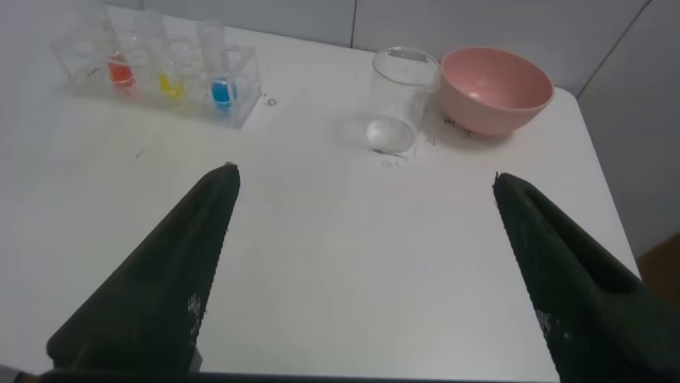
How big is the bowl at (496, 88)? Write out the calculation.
Real size ~ 14.4 cm
Opposite edges: (441, 91), (554, 91)
Size in the image = 554 - 441 = 113 px
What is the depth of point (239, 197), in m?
0.39
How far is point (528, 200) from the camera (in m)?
0.10
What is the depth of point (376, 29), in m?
0.58
